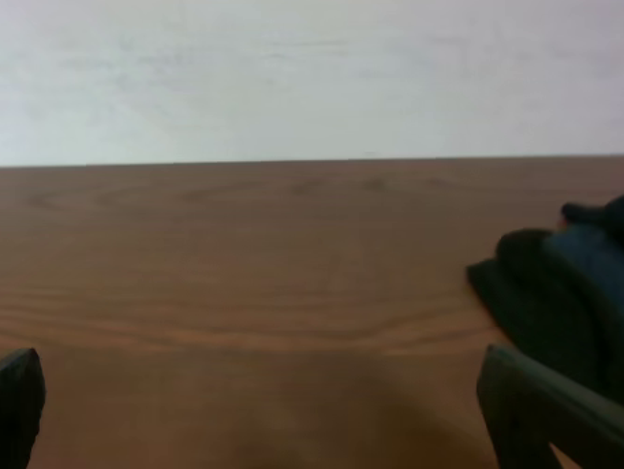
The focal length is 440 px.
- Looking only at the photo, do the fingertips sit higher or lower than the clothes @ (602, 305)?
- lower
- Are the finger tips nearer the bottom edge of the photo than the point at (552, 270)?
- yes
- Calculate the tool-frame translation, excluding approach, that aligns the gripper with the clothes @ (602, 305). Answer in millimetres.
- 248 mm right, 115 mm down
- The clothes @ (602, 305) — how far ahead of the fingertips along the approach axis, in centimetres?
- 19.2 cm
